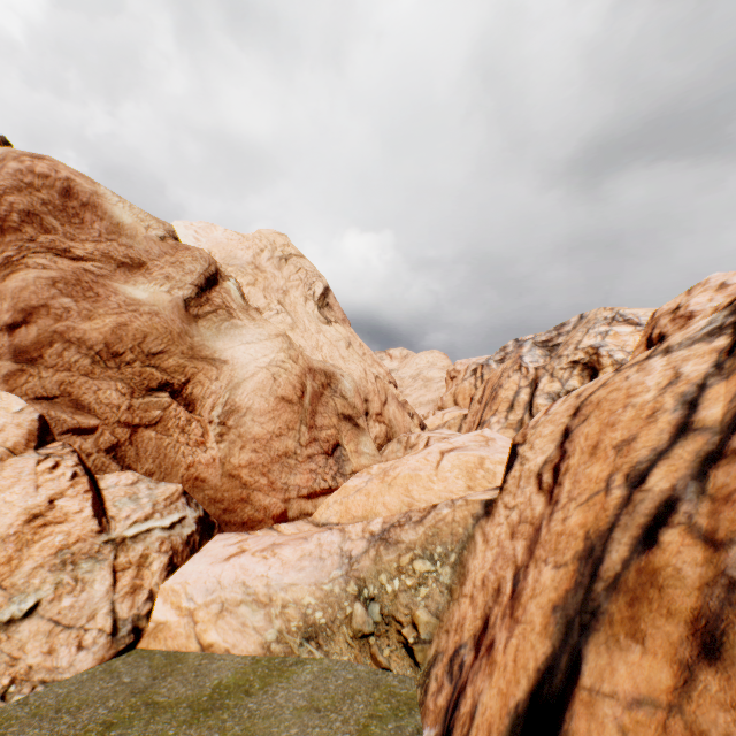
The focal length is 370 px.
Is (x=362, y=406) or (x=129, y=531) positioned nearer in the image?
(x=129, y=531)

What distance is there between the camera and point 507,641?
15.4ft

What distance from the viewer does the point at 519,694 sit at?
3863mm

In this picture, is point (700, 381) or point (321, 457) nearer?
point (700, 381)

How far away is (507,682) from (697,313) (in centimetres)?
779

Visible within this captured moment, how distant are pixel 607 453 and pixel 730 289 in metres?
5.42

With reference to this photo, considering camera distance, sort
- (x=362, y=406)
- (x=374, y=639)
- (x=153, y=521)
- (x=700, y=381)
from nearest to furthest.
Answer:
(x=700, y=381) → (x=374, y=639) → (x=153, y=521) → (x=362, y=406)

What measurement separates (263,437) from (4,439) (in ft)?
21.3

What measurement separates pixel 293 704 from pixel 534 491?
5.63 meters

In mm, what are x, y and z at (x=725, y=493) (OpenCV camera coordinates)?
(2850, 1005, 2938)

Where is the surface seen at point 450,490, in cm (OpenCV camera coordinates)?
(263, 391, 1175)

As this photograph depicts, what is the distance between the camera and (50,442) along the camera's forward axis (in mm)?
10180

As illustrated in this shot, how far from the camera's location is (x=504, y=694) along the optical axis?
412 centimetres

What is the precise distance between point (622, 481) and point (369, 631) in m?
6.38

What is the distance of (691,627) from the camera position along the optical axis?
2.48 m

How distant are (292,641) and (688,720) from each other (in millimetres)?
7987

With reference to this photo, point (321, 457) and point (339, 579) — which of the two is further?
point (321, 457)

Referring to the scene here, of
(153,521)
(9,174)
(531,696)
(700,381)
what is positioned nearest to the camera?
(531,696)

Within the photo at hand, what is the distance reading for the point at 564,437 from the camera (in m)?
6.61

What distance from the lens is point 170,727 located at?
233 inches

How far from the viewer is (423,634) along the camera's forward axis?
7.40 meters

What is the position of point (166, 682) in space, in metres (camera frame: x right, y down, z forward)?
(-3.87, 6.03, 7.06)

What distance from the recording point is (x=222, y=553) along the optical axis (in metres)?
10.4
